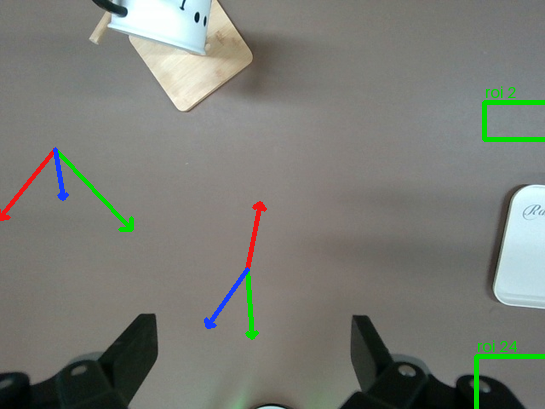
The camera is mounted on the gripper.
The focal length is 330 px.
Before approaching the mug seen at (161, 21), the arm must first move 9.5 centimetres left and 22.1 centimetres up.
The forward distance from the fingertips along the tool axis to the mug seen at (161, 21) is 15.7 centimetres.
